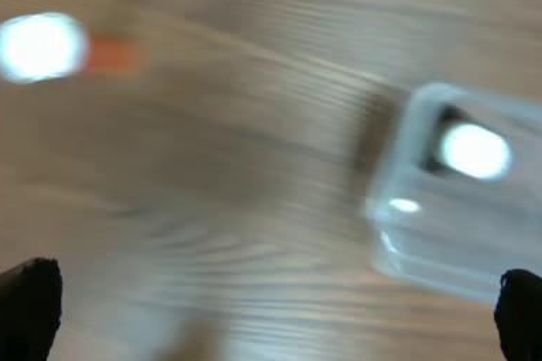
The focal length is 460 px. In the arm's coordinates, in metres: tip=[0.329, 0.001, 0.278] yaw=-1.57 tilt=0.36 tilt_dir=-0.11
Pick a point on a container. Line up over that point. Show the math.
Container: pixel (521, 185)
Spot straight below the gripper: (263, 132)
Offset right in the image ≈ 0.220 m
Offset up in the image ≈ -0.043 m
Image right, in the arm's axes = (cos(yaw), sin(yaw)) = (cos(-1.57), sin(-1.57)) = (0.001, -1.000)
Image up, in the arm's axes = (-sin(yaw), cos(yaw)) = (1.000, 0.001)
Move = offset right * image right + offset up * image up = 0.220 * (0.001, -1.000) + (-0.043) * (1.000, 0.001) = (-0.043, -0.220) m
New position = tip + move = (0.329, 0.001) + (-0.043, -0.220) = (0.286, -0.219) m
Length of the move = sqrt((-0.043)^2 + (-0.220)^2) = 0.224 m
Already lined up (within 0.02 m)? 0.224 >= 0.02, so no
